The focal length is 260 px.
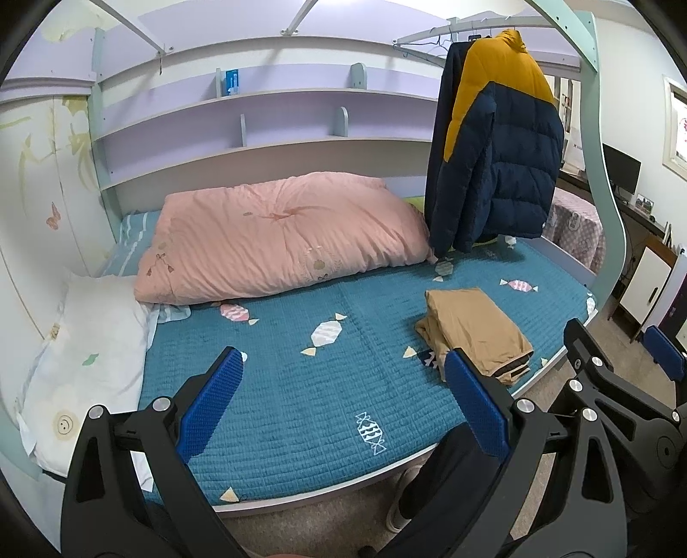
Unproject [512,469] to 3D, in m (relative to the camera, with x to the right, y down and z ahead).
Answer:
(0.044, 0.050, 0.044)

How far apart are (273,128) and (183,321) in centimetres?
87.8

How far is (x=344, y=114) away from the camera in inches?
39.02

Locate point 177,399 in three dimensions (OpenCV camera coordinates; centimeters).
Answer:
(-6.1, 4.5, 7.5)

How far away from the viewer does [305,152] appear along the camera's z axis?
1115 mm

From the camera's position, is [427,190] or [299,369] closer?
[299,369]

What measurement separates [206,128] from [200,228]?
1.842 ft

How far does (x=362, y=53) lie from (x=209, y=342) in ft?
4.56

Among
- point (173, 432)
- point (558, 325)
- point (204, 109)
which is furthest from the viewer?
point (204, 109)

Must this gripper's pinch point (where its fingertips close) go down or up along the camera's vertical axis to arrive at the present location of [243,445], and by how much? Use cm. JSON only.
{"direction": "down", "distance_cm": 29.3}

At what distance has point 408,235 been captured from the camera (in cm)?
80.7

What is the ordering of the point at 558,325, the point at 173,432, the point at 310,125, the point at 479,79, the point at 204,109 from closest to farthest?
the point at 173,432
the point at 479,79
the point at 558,325
the point at 204,109
the point at 310,125

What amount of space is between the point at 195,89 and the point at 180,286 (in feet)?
2.79

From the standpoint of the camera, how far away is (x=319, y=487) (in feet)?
1.21

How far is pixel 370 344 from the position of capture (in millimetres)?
637

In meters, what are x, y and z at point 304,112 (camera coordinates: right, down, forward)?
(-0.181, -0.750, 1.019)

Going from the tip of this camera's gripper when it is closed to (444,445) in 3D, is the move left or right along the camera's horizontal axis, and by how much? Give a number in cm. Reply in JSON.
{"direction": "right", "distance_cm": 19.4}

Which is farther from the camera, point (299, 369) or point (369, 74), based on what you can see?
point (369, 74)

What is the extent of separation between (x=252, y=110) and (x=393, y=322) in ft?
3.37

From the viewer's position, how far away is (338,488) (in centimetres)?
37.9

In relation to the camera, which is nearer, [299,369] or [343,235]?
[299,369]

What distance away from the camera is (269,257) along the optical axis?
71.2cm

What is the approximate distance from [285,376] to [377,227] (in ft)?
1.62

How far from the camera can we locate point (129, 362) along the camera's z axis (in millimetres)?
485

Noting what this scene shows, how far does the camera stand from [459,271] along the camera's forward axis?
887mm

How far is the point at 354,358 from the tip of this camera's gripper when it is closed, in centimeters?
49.7

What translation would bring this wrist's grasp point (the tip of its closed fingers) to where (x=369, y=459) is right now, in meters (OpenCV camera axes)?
(0.048, 0.303, 0.274)
